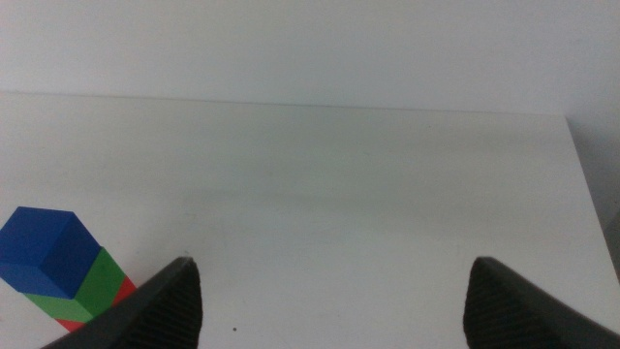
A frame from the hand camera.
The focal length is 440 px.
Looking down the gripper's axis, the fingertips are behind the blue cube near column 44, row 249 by 0.18 metres.
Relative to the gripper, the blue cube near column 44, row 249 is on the left.
